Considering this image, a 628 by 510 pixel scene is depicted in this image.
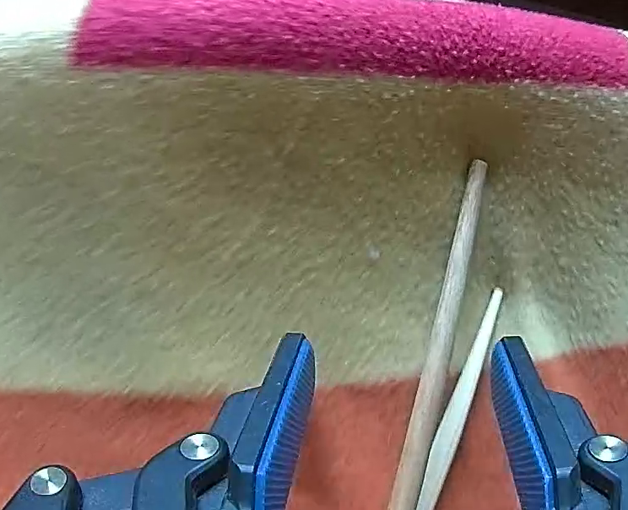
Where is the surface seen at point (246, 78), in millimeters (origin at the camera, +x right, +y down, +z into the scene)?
(-17, -41, 118)

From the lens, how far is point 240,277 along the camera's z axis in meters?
0.131

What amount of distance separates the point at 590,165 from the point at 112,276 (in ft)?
0.443

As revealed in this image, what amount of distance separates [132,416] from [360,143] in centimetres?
9.3

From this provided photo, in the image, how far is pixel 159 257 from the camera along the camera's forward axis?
12.7cm

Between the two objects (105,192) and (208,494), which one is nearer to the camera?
(208,494)

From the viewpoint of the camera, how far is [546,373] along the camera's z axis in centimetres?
14.1

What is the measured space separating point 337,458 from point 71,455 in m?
0.073

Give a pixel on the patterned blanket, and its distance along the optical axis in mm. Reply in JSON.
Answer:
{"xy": [70, 225], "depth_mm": 122}

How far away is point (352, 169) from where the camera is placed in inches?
5.05

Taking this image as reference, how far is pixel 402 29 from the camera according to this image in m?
0.120

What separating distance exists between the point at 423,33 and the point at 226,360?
0.321 ft

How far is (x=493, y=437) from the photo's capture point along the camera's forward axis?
0.137 metres

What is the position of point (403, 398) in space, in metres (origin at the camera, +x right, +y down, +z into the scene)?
(0.024, 0.039, 0.138)

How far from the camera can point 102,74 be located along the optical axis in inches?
4.45

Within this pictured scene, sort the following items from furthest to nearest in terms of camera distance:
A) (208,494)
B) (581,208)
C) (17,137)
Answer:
(581,208) > (17,137) > (208,494)

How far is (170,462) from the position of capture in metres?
0.080

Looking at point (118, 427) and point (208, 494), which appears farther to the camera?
point (118, 427)
